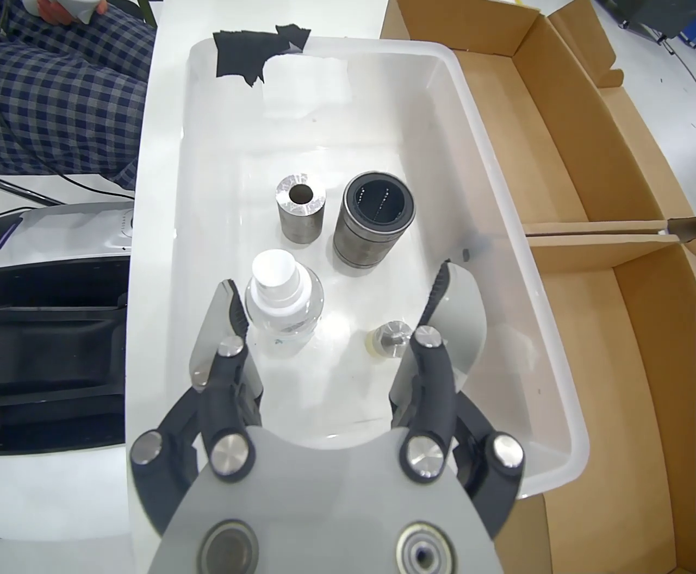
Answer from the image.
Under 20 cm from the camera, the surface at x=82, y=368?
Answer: no
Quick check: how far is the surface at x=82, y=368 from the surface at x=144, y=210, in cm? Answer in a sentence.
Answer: The surface at x=82, y=368 and the surface at x=144, y=210 are 41.4 cm apart.
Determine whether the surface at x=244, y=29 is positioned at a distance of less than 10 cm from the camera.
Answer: no
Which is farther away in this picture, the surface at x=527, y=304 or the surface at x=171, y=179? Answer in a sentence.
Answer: Of the surface at x=527, y=304 and the surface at x=171, y=179, the one with the larger depth is the surface at x=171, y=179.
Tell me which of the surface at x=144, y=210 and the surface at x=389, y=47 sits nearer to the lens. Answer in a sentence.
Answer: Comparing how far the surface at x=144, y=210 and the surface at x=389, y=47 are from the camera, the nearer is the surface at x=389, y=47.
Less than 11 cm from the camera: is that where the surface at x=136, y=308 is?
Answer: no
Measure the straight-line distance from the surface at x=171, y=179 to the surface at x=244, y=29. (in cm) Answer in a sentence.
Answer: distance from the surface at x=171, y=179 to the surface at x=244, y=29 is roughly 24.7 cm
